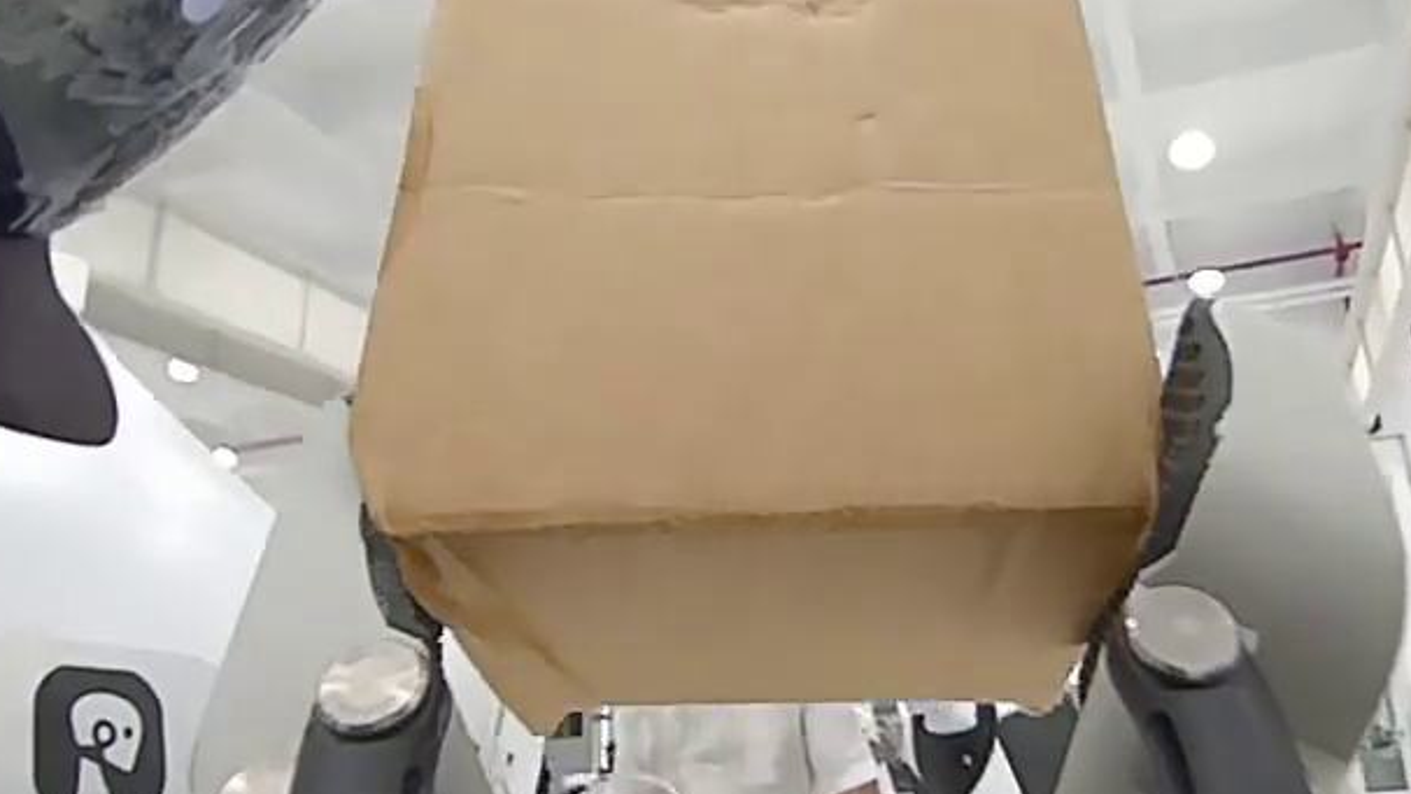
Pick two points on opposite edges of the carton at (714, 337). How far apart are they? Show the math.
Physical size ≈ 7.3 cm
Endpoints: (363, 349), (1150, 323)
Size in pixels = √((1150 − 363)² + (349 − 323)²) = 787 px
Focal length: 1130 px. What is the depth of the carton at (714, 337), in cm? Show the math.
Depth = focal length × physical size / size in pixels = 1130 × 7.3 / 787 = 10.5 cm
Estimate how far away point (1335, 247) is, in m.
7.27
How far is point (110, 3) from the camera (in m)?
0.29
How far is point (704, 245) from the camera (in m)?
0.11
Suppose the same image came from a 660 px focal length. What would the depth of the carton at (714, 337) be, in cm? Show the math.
Depth = focal length × physical size / size in pixels = 660 × 7.3 / 787 = 6.1 cm
